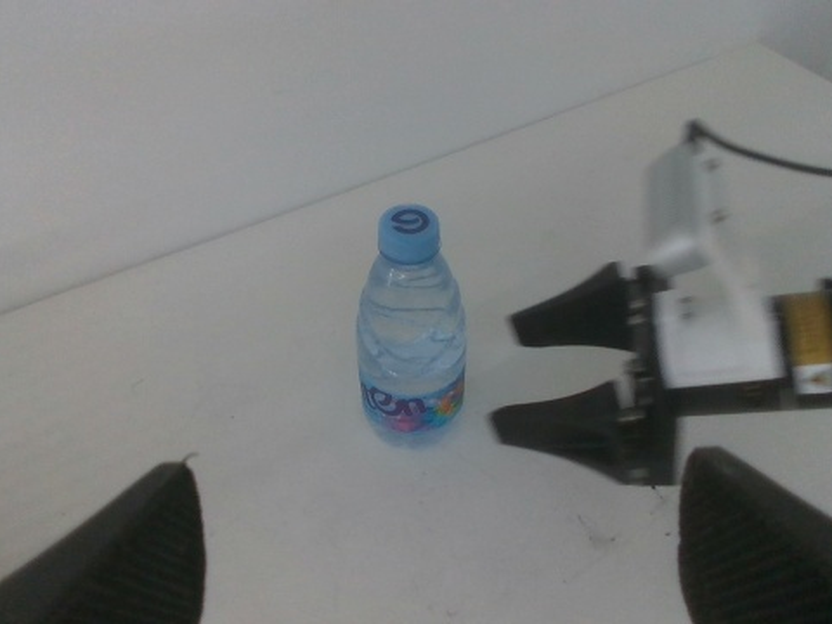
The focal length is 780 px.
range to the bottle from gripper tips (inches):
11.9
